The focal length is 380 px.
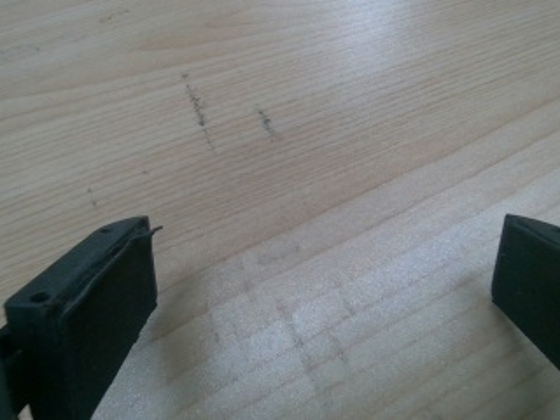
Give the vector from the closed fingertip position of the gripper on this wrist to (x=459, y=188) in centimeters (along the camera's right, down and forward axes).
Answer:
(4.5, -1.4, 0.4)

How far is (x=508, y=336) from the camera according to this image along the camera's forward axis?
9.5 centimetres

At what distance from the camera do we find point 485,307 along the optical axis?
99 millimetres

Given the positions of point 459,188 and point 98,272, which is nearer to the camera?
point 98,272

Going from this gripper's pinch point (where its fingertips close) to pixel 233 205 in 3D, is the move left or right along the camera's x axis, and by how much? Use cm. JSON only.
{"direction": "left", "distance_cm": 2.5}

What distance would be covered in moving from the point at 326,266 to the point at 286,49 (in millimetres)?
93

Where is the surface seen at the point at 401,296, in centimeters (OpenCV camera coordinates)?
(3.3, 2.3, 10.2)

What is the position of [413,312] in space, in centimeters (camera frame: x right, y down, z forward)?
(3.5, 2.7, 10.0)

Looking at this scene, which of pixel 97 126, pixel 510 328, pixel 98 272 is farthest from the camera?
pixel 97 126

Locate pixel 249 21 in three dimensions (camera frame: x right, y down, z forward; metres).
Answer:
(-0.013, -0.081, 0.164)

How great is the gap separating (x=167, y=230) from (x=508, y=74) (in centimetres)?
13.4

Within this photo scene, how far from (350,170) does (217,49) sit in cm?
7.9

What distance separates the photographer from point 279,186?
0.12 meters

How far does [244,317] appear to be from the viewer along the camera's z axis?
0.335 feet

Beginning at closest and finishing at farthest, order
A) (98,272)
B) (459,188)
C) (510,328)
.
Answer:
1. (98,272)
2. (510,328)
3. (459,188)

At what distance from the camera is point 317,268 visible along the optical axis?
0.11 meters

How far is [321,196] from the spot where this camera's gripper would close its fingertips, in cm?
1.3

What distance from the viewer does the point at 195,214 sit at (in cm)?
11.9

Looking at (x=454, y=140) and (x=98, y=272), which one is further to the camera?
(x=454, y=140)

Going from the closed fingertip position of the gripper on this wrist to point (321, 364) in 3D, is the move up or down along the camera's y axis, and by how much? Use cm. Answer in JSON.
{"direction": "down", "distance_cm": 3.1}

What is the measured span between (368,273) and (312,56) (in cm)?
9.1

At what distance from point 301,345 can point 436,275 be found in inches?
1.64

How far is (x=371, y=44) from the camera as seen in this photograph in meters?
0.15

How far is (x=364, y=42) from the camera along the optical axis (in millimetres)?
152

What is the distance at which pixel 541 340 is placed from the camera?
7.6cm

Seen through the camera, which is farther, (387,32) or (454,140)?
(387,32)

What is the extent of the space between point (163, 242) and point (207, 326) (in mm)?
30
